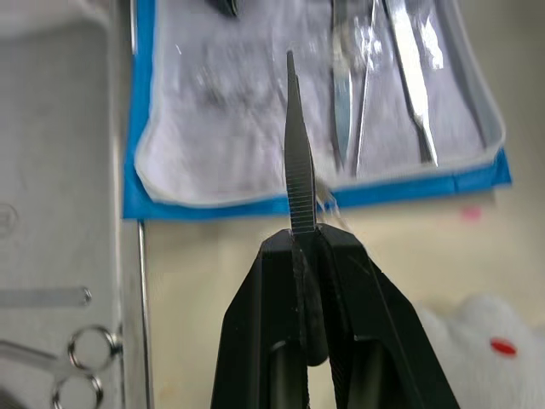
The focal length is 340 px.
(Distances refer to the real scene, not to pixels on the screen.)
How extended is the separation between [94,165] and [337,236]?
0.16 m

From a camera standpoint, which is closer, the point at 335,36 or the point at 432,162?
the point at 432,162

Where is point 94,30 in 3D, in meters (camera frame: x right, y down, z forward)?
(-0.117, -0.113, 0.214)

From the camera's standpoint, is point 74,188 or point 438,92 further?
point 74,188

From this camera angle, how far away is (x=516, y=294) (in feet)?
0.47

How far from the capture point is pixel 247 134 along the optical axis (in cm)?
16.9

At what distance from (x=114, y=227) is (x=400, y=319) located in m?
0.16

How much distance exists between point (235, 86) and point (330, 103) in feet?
0.17

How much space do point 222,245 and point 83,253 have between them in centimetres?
8.0

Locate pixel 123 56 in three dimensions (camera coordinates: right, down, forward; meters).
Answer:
(-0.093, -0.091, 0.204)

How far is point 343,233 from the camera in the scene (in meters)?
0.09

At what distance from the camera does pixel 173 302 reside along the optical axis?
165mm

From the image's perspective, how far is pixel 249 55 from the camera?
180 millimetres

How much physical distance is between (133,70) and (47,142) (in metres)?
0.07

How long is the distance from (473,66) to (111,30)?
215 millimetres

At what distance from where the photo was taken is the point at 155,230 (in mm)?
174

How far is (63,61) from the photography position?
0.702ft

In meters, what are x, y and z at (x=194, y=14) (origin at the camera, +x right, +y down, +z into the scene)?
(-0.045, -0.107, 0.186)

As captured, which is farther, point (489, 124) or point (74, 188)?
point (74, 188)

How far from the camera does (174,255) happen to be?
0.17 m

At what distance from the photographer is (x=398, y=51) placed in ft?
0.57
